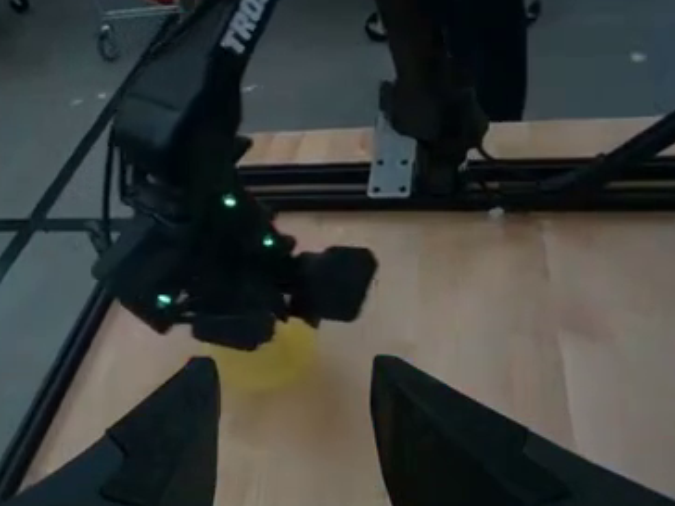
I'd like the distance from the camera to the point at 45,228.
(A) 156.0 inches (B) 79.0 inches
(B)
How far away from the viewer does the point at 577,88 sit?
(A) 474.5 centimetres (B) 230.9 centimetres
(B)
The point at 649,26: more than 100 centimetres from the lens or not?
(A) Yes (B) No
(A)
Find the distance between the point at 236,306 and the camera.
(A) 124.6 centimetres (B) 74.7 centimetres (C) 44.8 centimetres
(C)
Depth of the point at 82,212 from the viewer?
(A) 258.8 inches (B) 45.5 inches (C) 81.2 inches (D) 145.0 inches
(C)
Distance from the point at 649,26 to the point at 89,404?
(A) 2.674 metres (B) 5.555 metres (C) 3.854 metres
(A)
